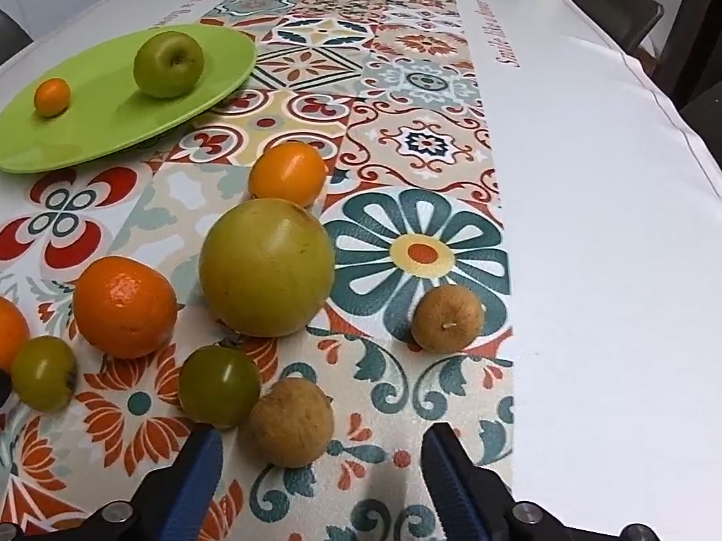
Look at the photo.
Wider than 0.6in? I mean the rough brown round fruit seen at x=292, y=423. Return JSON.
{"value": true}
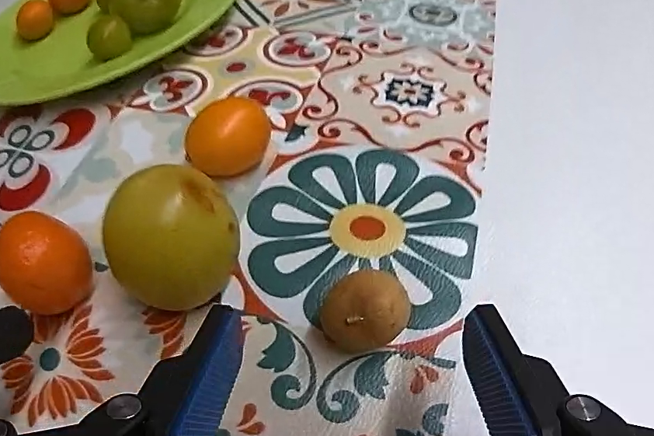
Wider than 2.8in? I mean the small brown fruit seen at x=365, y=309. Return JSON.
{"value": false}
